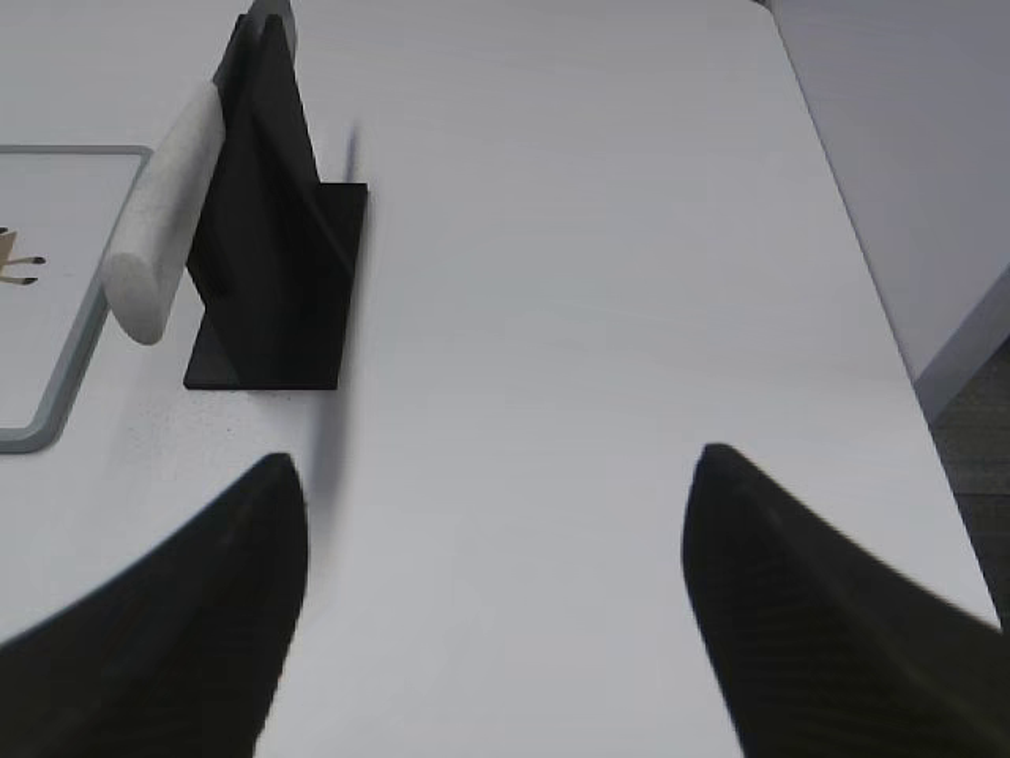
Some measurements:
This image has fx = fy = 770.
The depth of the white handle is 0.262 m.
Side to side, the width of the white handle is about 0.025 m.
